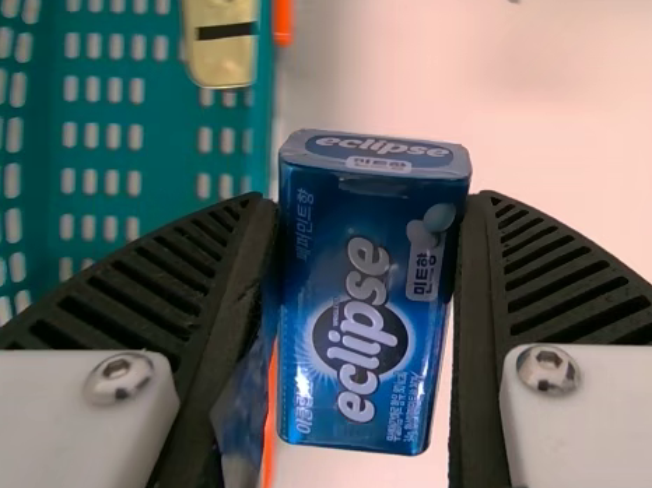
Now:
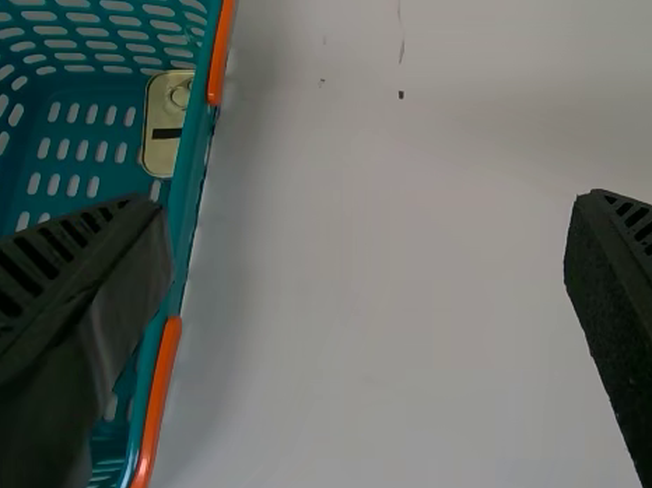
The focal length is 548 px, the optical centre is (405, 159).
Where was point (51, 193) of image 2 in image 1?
[91, 99]
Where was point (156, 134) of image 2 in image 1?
[201, 35]
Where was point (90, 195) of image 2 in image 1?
[136, 100]
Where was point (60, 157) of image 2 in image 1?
[92, 55]
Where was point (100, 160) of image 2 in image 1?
[138, 57]
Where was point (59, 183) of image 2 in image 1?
[98, 88]
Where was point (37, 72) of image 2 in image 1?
out of view
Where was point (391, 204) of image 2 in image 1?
[503, 145]
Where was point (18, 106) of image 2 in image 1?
out of view
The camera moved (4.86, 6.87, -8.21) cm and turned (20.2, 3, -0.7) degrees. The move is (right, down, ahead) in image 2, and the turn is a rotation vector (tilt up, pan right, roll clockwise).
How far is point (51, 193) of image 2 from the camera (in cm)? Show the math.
Match in image 1: (91, 99)
Lens distortion: small
Without the rotation = (91, 99) rotated by (-20.2, -3, 0.7) degrees = (43, 292)
Parallax in y = 292 - 193 = 99 px
Pixels from centre = 292 - 159 = 133 px
Depth = (focal length · move down - pixels from centre · move ahead) / parallax = (548 · 6.87 - 133 · (-8.21)) / 99 = (3764.76 - (-1091.93)) / 99 = 4856.69 / 99 = 49.1 cm
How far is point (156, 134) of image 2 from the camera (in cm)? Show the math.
Match in image 1: (201, 35)
Lens distortion: small
Without the rotation = (201, 35) rotated by (-20.2, -3, 0.7) degrees = (172, 227)
Parallax in y = 227 - 134 = 93 px
Pixels from centre = 227 - 159 = 68 px
Depth = (focal length · move down - pixels from centre · move ahead) / parallax = (548 · 6.87 - 68 · (-8.21)) / 93 = (3764.76 - (-558.28)) / 93 = 4323.04 / 93 = 46.5 cm
